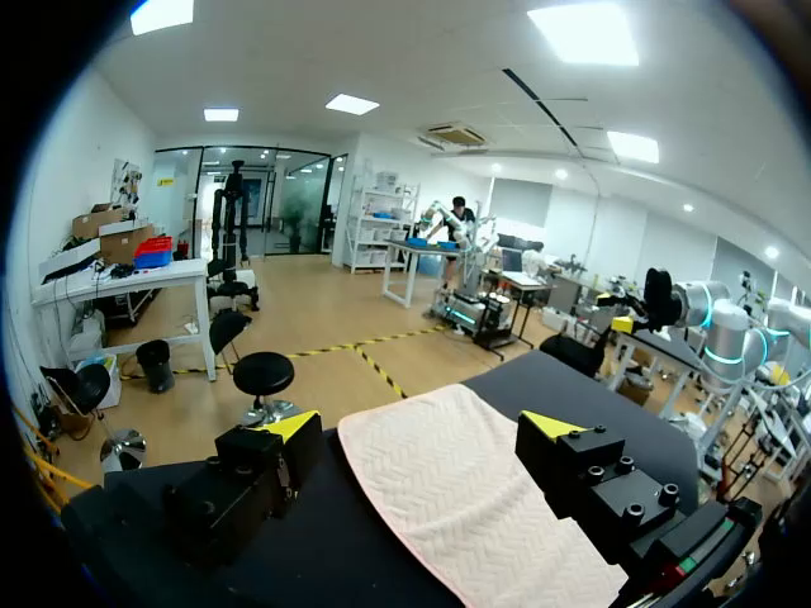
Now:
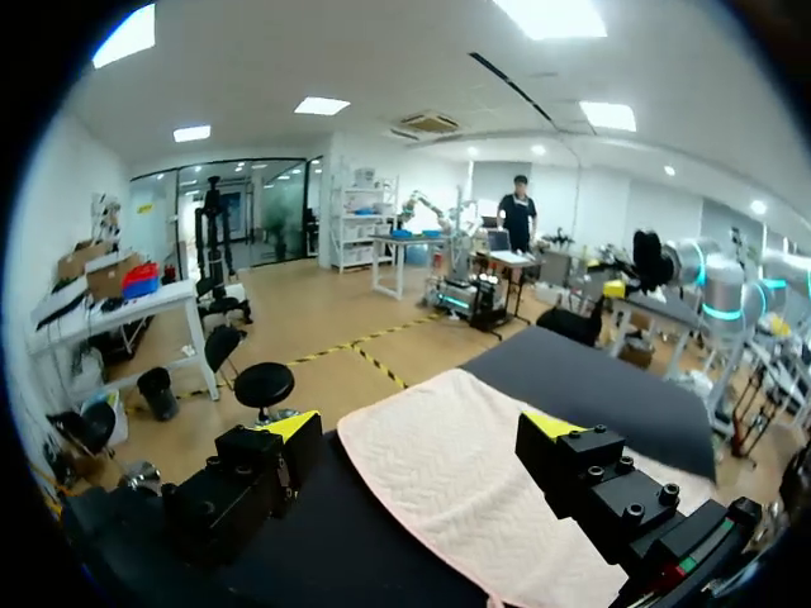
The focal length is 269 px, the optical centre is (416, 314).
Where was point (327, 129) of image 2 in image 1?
[354, 129]
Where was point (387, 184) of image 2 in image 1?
[408, 190]
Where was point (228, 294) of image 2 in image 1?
[238, 278]
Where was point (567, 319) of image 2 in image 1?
[570, 347]
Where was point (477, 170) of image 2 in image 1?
[497, 187]
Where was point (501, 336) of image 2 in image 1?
[503, 356]
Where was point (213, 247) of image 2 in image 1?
[229, 230]
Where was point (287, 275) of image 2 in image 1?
[298, 268]
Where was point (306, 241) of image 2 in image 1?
[321, 236]
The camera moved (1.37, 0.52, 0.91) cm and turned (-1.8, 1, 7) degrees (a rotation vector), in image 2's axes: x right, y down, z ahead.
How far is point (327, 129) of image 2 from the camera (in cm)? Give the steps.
In image 1: (354, 129)
Lens distortion: too large to triangulate
Depth ≈ 286.1 cm
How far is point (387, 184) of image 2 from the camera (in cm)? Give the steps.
In image 1: (408, 190)
Lens distortion: too large to triangulate
Depth ≈ 355.9 cm
